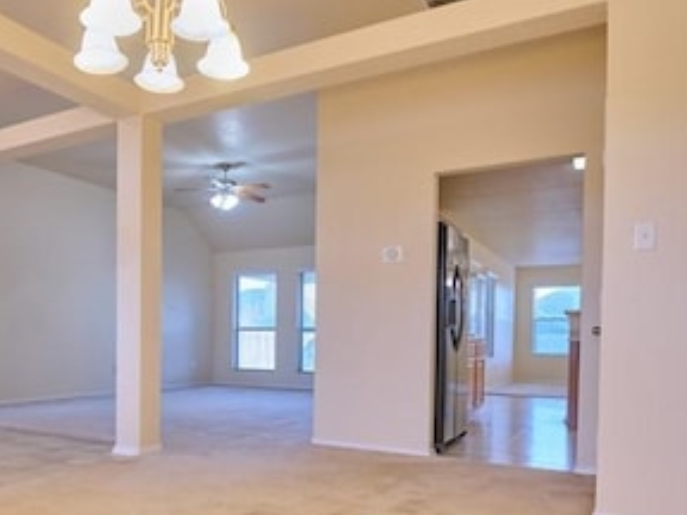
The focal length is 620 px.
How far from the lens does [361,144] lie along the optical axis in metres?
5.20

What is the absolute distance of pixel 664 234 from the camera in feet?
10.3

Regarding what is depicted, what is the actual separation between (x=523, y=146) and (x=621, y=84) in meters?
1.37

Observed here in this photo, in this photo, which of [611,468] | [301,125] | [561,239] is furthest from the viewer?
[561,239]

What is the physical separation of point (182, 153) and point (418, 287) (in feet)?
13.0

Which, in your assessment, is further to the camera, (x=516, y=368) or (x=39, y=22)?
(x=516, y=368)

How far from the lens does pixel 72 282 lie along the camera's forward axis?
8.20 m

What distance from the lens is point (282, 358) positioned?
34.7 ft

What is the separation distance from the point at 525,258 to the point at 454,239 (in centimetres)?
689

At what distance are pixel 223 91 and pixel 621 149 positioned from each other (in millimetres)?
2390

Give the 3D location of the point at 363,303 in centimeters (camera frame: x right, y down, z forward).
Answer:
(12, 40, 501)

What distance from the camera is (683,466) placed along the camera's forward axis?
298cm

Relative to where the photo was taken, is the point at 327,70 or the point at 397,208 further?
the point at 397,208

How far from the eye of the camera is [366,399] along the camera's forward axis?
488 cm

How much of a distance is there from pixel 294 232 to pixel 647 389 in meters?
7.79

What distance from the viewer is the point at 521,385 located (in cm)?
1180

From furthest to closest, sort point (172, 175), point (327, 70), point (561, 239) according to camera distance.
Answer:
point (561, 239) > point (172, 175) > point (327, 70)

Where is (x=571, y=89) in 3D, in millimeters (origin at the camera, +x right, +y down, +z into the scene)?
(1445, -1057, 4618)

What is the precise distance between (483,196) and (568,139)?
9.80 ft

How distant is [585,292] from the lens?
457cm

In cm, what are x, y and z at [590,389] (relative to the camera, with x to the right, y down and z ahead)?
(164, 94, 444)

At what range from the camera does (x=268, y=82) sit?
13.4 ft

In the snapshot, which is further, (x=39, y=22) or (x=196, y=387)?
(x=196, y=387)
